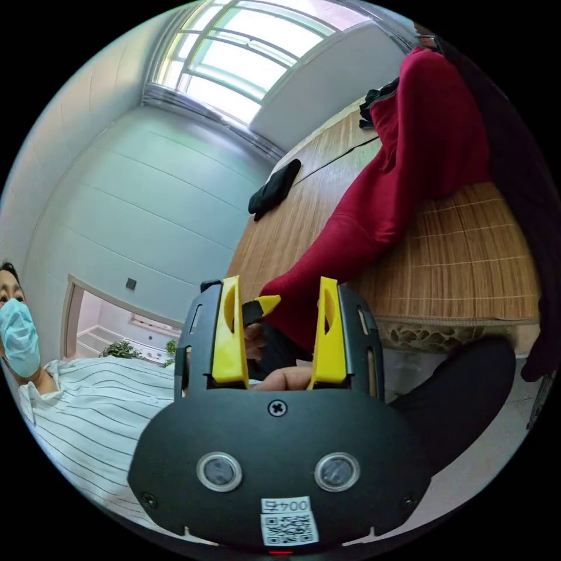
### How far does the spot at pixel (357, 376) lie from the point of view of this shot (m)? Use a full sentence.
The spot at pixel (357, 376) is at a depth of 0.060m.

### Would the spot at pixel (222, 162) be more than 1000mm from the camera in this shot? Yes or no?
Yes

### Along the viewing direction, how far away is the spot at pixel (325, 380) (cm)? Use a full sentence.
The estimated depth of the spot at pixel (325, 380) from the camera is 6.1cm.

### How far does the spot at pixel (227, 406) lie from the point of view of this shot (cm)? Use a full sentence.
Along the camera's viewing axis, the spot at pixel (227, 406) is 4.5cm out.

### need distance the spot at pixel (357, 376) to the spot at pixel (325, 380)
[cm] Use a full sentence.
The spot at pixel (357, 376) and the spot at pixel (325, 380) are 1.4cm apart.

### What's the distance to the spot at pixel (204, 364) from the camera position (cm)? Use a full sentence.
From the viewpoint of this photo, the spot at pixel (204, 364) is 6.3cm away.

